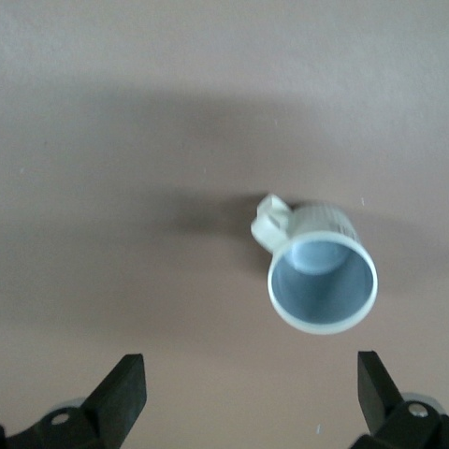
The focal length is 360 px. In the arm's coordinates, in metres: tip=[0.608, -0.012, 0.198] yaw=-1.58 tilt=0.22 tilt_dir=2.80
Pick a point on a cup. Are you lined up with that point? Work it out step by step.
Cup: at (323, 280)
Going straight down, the gripper lands at: (273, 246)
Offset right in the picture ≈ 0.046 m
Offset up in the picture ≈ -0.056 m
Picture right, in the arm's axes = (cos(yaw), sin(yaw)) = (cos(-1.58), sin(-1.58)) = (-0.009, -1.000)
Picture up, in the arm's axes = (-sin(yaw), cos(yaw)) = (1.000, -0.009)
Move = offset right × picture right + offset up × picture up = 0.046 × (-0.009, -1.000) + (-0.056) × (1.000, -0.009) = (-0.056, -0.045) m
Goal = tip + move = (0.608, -0.012) + (-0.056, -0.045) = (0.552, -0.057) m
Distance to move = √((-0.056)² + (-0.045)²) = 0.072 m
Lined up (within 0.02 m)? 0.072 ≥ 0.02, so no
